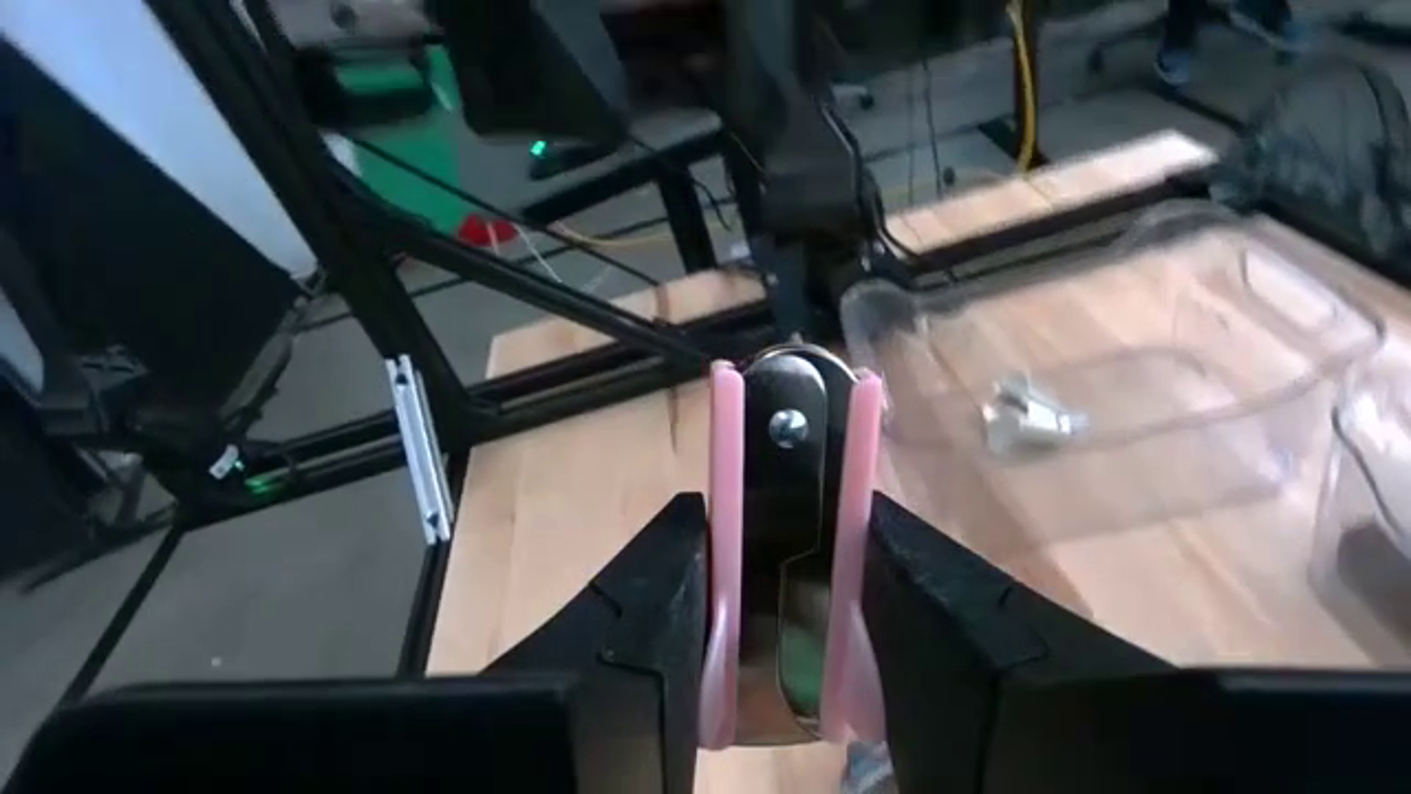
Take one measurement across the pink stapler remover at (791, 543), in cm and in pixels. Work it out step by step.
Actual size ~ 5.8 cm
Edges: (791, 342), (791, 742)
Size in the image = 742 - 342 = 400 px
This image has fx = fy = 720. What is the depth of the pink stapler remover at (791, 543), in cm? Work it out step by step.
Depth = focal length * actual size / size in the image = 720 * 5.8 / 400 = 10.4 cm
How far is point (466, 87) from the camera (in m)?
0.18
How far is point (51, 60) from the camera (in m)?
2.24
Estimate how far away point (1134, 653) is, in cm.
6.1
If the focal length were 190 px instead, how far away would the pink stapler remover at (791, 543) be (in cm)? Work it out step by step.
Depth = focal length * actual size / size in the image = 190 * 5.8 / 400 = 2.8 cm
